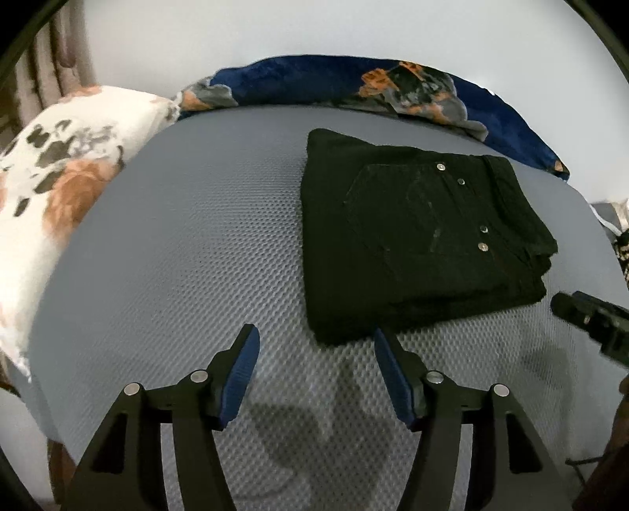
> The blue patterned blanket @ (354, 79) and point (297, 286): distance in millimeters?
405 millimetres
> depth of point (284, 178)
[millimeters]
272 millimetres
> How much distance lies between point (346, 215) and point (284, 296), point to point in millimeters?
84 millimetres
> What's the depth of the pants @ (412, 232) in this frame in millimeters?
191 millimetres
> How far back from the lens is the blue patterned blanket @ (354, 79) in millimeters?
348 millimetres
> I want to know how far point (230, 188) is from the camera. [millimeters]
264 millimetres
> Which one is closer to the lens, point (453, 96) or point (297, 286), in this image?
point (297, 286)
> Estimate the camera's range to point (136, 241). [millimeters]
219 millimetres
